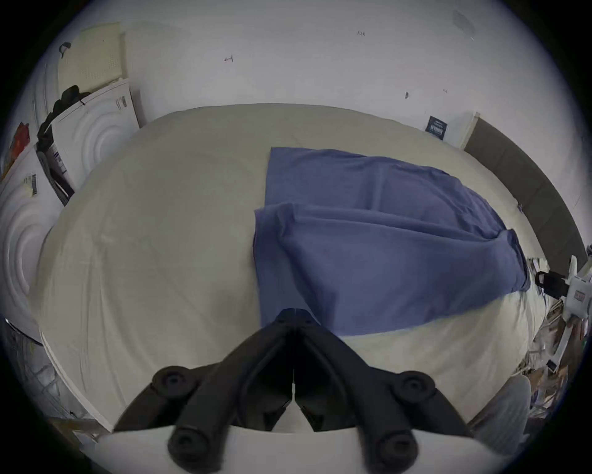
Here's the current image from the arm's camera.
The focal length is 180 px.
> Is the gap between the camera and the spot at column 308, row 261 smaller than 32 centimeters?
Yes
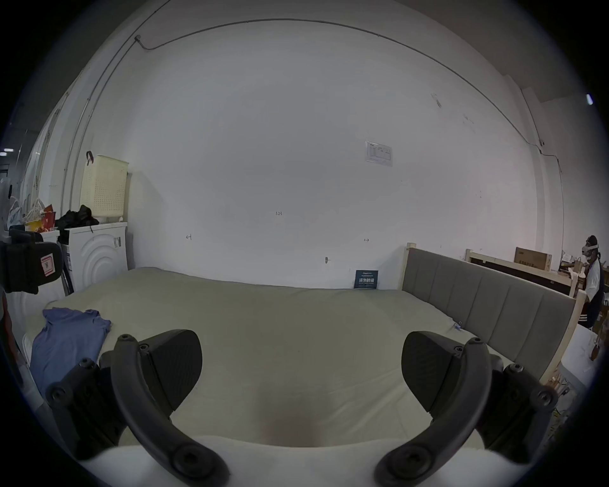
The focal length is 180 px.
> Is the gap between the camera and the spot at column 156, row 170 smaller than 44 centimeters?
No
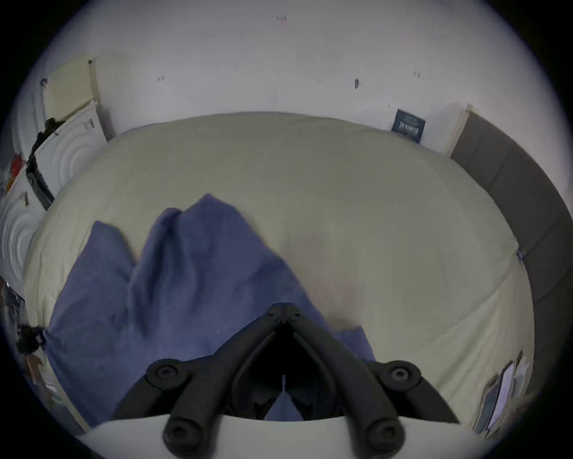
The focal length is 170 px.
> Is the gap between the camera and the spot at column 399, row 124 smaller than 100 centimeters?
Yes
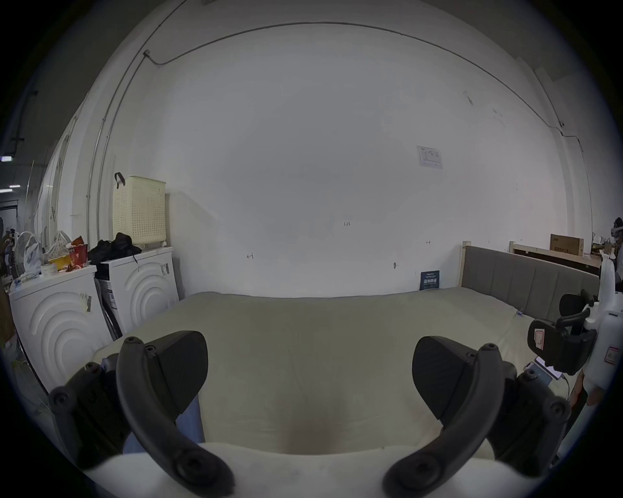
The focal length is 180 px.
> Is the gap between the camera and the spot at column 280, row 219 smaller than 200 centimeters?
Yes
